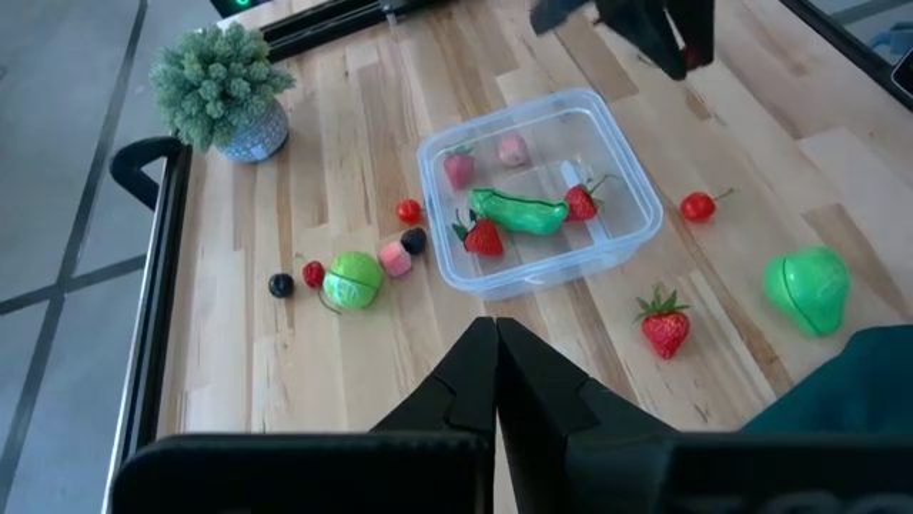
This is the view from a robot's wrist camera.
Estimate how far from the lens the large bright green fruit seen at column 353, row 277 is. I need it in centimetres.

Approximately 40.5 centimetres.

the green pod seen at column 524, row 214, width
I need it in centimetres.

3.2 centimetres or so.

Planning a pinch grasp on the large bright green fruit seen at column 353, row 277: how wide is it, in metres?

About 0.046 metres.

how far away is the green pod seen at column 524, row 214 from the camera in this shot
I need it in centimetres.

Its depth is about 40.8 centimetres.

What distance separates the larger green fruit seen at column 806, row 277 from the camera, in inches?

The larger green fruit seen at column 806, row 277 sits about 11.9 inches away.

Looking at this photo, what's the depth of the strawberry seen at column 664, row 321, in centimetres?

Looks like 32.8 centimetres.

